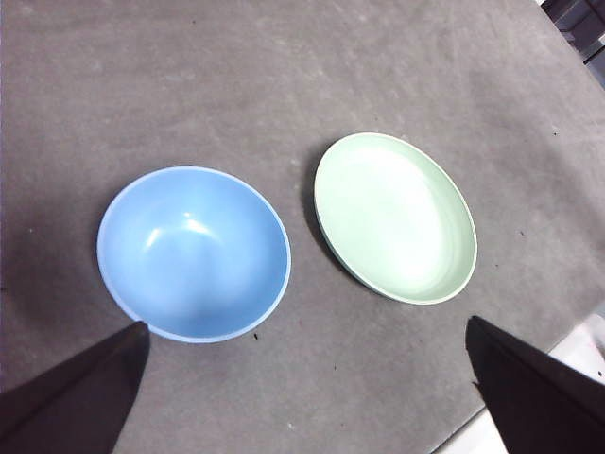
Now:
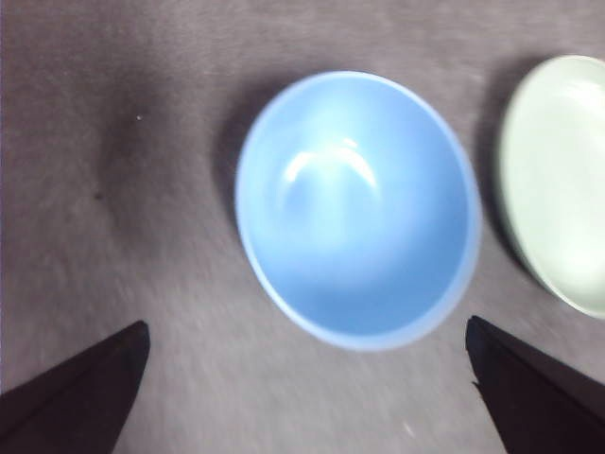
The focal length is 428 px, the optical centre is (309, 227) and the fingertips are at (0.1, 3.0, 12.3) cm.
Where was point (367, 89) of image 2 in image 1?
[196, 177]
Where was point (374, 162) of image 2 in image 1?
[214, 226]
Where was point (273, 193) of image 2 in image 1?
[136, 259]
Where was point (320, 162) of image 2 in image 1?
[171, 233]
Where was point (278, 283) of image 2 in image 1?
[152, 318]
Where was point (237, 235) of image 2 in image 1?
[109, 294]
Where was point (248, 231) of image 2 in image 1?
[116, 288]
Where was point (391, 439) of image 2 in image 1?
[278, 438]
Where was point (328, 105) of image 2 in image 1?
[168, 192]
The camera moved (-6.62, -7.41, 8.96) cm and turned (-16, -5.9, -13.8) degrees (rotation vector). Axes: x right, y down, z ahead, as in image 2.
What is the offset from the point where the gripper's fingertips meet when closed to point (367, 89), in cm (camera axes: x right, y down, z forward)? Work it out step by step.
Same point in image 1: (196, 177)
Lens distortion: small
Without the rotation = (196, 177) rotated by (16, 5.9, 13.8) degrees = (266, 29)
Disparity in x = 266 − 367 = -101 px
Pixels from centre = 266 − 309 = -43 px
Depth = (focal length × move right − pixels from centre × move ahead) / disparity = (428 × (-6.62) − (-43) × 8.96) / (-101) = (-2833.36 − (-385.28)) / (-101) = -2448.08 / (-101) = 24.2 cm
Right of the camera = (x − centre x) × depth / focal length = (367 − 309) × 24.2 / 428 = 3.3 cm
Down from the camera = (y − centre y) × depth / focal length = (89 − 227) × 24.2 / 428 = -7.8 cm
From the fingertips = (right, down, depth) − fingertips = (3.3, -7.8, 24.2) − (0.1, 3.0, 12.3) = (3.2, -10.8, 11.9) cm
Between the fingers? no
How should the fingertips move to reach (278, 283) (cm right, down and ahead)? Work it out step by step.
Same point in image 1: (152, 318)
Lens distortion: small
Without the rotation = (152, 318) rotated by (16, 5.9, 13.8) degrees = (199, 164)
Disparity in y = 164 − 283 = -119 px
Pixels from centre = 164 − 227 = -63 px
Depth = (focal length × move down − pixels from centre × move ahead) / disparity = (428 × (-7.41) − (-63) × 8.96) / (-119) = (-3171.48 − (-564.48)) / (-119) = -2607 / (-119) = 21.9 cm
Right of the camera = (x − centre x) × depth / focal length = (278 − 309) × 21.9 / 428 = -1.6 cm
Down from the camera = (y − centre y) × depth / focal length = (283 − 227) × 21.9 / 428 = 2.9 cm
From the fingertips = (right, down, depth) − fingertips = (-1.6, 2.9, 21.9) − (0.1, 3.0, 12.3) = (-1.7, -0.1, 9.6) cm
Between the fingers? no
